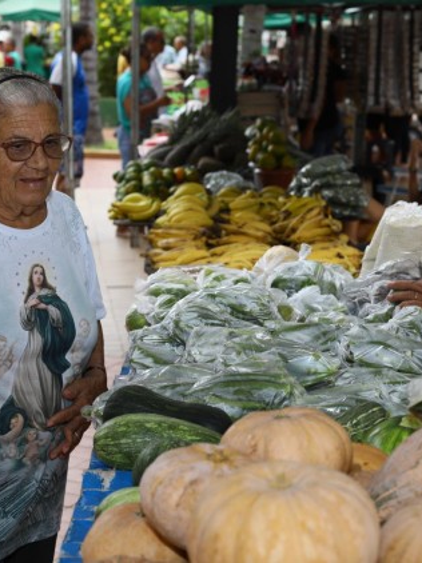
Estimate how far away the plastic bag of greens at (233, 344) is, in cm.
364.6
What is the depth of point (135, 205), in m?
8.367
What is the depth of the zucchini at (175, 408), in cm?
303.3
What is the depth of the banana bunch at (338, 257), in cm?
639.5
